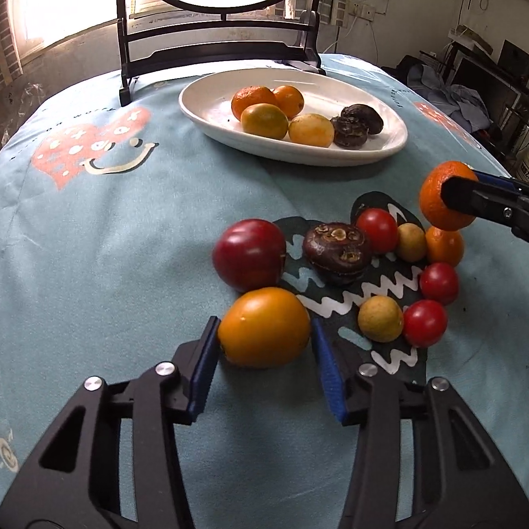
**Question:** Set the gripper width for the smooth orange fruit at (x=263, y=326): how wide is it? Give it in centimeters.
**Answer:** ~4.0 cm

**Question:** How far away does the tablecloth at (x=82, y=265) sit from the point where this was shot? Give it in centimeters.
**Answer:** ~13.1 cm

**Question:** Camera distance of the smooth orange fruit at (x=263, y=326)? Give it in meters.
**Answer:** ~0.098 m

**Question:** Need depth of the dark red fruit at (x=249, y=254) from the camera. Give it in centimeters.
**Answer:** ~11.7 cm

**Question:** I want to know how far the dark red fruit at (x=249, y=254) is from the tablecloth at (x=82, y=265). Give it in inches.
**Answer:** ~4.5 in

